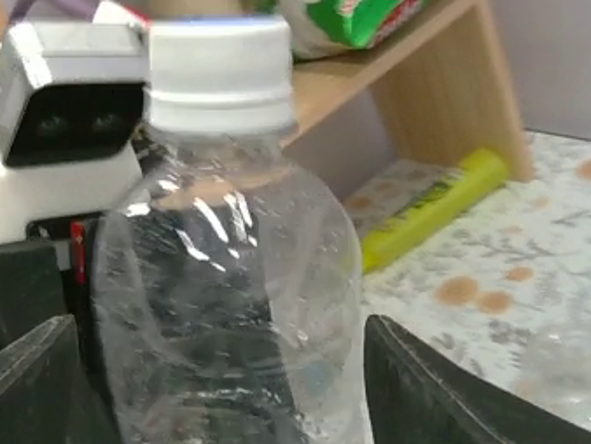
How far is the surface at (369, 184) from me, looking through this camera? Maybe 86.5 cm.
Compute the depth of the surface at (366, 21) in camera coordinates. I'd estimate 52.1 cm.
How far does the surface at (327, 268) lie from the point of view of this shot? I'd estimate 14.3 cm.
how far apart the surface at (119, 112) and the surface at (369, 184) roughly 67.9 cm
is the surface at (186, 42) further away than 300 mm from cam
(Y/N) N
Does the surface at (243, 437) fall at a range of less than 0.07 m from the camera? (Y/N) N
